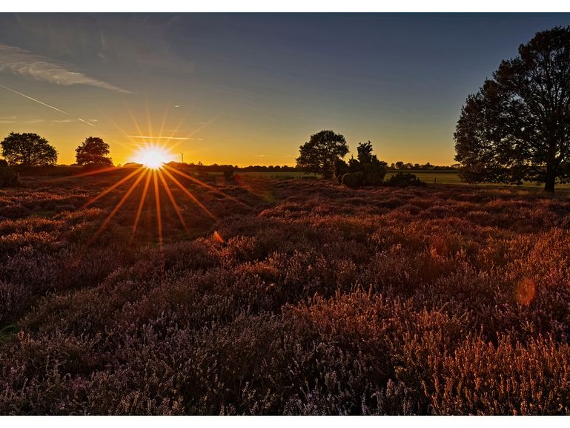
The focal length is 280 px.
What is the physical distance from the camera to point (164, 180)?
34373 millimetres

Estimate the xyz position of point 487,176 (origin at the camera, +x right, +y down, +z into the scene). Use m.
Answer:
(16.33, -2.97, 21.85)

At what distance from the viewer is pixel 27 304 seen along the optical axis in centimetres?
407

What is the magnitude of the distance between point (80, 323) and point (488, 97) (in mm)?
26300

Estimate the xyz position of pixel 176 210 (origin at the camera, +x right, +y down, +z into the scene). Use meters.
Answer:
(-4.87, -0.16, 13.03)

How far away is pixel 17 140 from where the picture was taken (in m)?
63.4

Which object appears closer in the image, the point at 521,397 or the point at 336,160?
the point at 521,397

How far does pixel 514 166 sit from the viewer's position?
20.2 meters

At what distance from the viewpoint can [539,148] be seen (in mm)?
18587

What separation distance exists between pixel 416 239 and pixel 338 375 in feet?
15.0

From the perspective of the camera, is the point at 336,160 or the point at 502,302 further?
the point at 336,160

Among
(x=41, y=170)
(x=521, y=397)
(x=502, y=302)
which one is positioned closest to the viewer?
(x=521, y=397)

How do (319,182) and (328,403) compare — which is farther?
(319,182)

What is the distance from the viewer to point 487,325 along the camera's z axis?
2632 millimetres

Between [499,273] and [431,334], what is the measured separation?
7.49 ft

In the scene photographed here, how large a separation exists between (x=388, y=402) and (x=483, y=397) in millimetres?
583

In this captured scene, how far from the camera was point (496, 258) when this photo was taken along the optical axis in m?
4.51

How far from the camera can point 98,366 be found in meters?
2.59

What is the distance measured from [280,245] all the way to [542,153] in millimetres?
22025

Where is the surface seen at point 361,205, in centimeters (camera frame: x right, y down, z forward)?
(393, -45, 1418)

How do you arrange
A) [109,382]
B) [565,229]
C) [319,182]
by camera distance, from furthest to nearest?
[319,182], [565,229], [109,382]

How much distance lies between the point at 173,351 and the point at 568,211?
13.0 metres

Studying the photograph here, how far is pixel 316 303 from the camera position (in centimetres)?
335
